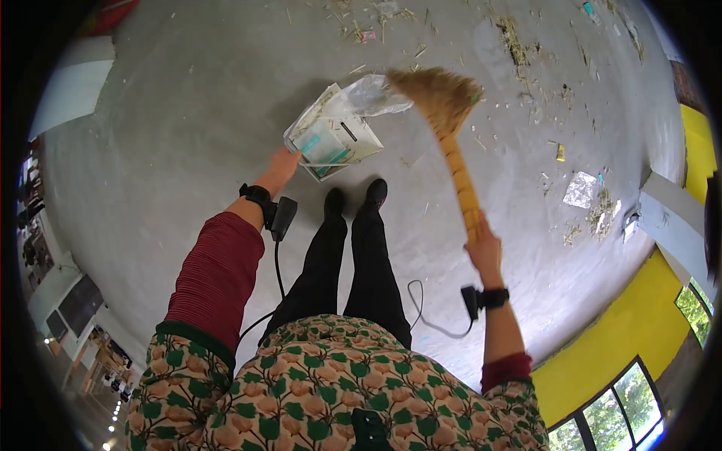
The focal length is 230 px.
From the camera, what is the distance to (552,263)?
4.301 ft

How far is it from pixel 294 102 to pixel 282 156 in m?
0.592

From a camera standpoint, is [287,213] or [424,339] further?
[424,339]

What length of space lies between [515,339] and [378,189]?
0.822 meters

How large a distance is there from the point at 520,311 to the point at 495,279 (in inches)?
60.56

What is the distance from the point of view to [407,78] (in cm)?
63.6

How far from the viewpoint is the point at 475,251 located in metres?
0.408

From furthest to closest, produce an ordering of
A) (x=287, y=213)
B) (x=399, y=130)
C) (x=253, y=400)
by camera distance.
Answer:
(x=399, y=130)
(x=287, y=213)
(x=253, y=400)

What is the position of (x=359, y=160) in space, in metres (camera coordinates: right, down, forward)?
(-0.044, -0.295, 0.959)

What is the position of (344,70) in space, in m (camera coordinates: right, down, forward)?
(-0.105, -0.661, 0.794)

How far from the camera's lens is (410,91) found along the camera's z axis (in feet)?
2.038

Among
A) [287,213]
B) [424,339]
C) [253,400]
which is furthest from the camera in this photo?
[424,339]

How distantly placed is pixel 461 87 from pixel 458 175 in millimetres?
344

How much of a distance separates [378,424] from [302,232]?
40.44 inches

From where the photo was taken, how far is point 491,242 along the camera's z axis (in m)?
0.405

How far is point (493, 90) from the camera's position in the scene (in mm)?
826

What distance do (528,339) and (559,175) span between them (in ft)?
5.145

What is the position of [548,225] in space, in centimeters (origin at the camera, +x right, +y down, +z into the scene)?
(115.3, -2.7, 117.4)

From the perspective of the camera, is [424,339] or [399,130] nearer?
[399,130]

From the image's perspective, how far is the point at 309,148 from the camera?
0.929 meters

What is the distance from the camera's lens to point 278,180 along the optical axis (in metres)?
0.374

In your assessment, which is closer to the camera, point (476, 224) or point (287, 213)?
point (287, 213)

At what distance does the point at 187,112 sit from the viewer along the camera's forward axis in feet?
2.587
